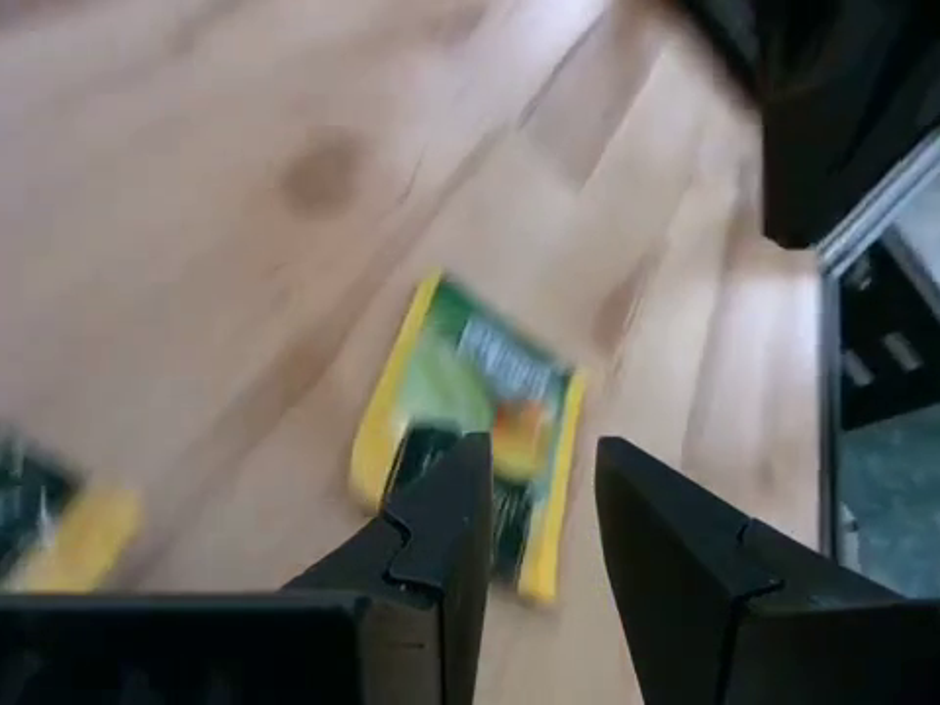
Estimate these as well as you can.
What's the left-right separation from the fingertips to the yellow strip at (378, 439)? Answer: 3.9 centimetres left
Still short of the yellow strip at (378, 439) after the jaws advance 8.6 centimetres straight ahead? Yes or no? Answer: no
